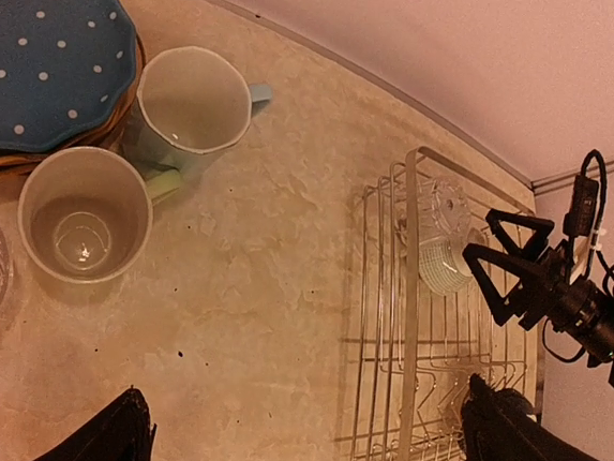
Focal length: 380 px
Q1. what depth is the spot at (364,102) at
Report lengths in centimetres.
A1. 49.8 centimetres

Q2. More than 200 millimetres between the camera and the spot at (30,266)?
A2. yep

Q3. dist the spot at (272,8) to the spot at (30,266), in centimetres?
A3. 41.6 centimetres

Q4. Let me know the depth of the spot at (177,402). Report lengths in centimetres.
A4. 28.6 centimetres

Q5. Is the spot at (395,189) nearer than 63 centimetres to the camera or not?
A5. yep

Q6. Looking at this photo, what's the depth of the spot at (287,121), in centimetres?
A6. 41.5 centimetres

